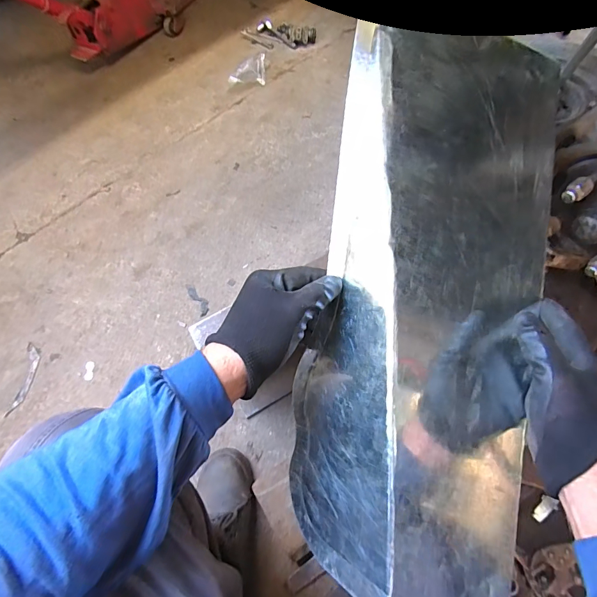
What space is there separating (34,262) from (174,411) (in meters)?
1.02

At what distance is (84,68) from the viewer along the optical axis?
147.1 cm

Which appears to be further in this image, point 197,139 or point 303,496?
point 197,139

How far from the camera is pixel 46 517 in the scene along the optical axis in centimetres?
25.4

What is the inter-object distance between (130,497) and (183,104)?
1.39m

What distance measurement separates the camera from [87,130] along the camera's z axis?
1.31 meters

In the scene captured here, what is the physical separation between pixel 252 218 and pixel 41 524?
918 mm

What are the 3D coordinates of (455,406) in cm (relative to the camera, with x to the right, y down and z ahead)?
(14.9, 10.3, 36.1)

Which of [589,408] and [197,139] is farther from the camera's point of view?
[197,139]

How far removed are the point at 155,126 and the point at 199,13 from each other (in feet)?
2.13

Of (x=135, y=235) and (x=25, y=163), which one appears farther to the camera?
(x=25, y=163)

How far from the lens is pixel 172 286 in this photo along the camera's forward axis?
3.292ft

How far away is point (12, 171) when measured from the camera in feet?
4.11

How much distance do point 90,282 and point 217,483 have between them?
0.65 m

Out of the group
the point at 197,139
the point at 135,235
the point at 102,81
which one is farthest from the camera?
the point at 102,81

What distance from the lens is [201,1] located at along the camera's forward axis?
1.62m

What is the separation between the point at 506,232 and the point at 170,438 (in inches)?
14.51

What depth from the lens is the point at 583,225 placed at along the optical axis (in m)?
0.48

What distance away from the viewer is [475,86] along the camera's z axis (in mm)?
387

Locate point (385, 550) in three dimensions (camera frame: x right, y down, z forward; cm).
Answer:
(7.6, 22.0, 33.2)

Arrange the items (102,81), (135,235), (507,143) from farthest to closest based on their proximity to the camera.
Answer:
(102,81) > (135,235) > (507,143)

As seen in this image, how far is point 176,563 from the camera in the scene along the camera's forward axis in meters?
0.36

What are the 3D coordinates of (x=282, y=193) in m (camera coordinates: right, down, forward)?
(-0.046, -0.310, 1.120)
